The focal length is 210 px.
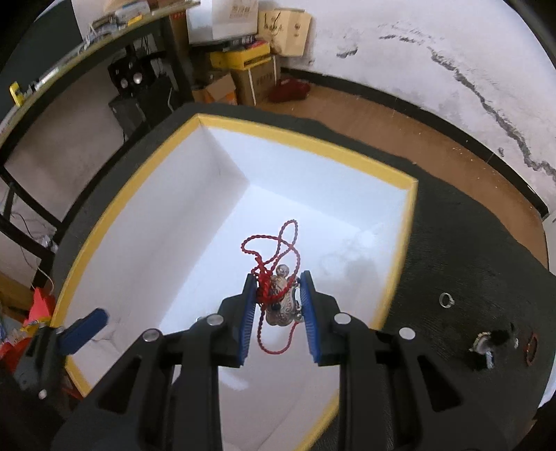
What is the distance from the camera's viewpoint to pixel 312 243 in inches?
9.58

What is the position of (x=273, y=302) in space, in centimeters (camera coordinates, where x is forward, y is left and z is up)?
(10.9, 0.3, -4.0)

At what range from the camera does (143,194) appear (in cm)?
19.5

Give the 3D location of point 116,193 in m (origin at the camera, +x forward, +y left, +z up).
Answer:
(0.313, 0.307, 0.065)

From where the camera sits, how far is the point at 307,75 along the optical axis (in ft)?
4.134

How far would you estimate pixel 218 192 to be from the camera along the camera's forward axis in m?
0.286

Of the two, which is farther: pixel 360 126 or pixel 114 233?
pixel 360 126

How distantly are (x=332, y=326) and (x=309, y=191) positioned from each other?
0.183 m

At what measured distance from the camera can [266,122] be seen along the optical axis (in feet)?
1.221

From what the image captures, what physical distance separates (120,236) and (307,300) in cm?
20.6

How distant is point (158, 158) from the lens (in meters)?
0.194

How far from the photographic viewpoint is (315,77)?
1248 millimetres

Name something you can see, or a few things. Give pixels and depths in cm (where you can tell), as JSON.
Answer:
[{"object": "black watch", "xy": [488, 347]}, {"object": "wooden floor", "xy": [399, 125], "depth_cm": 105.4}, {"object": "silver pendant", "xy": [281, 304], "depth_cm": 10.9}, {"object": "red bracelet", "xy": [531, 349]}, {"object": "silver ring", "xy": [447, 300]}, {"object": "red cord", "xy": [274, 245]}]

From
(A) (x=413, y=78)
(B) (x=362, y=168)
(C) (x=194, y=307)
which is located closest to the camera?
(B) (x=362, y=168)

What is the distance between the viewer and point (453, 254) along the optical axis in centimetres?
22.2

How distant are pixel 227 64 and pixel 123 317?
125.2cm

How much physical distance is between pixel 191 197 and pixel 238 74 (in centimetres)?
105.2

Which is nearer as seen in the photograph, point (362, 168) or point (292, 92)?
point (362, 168)
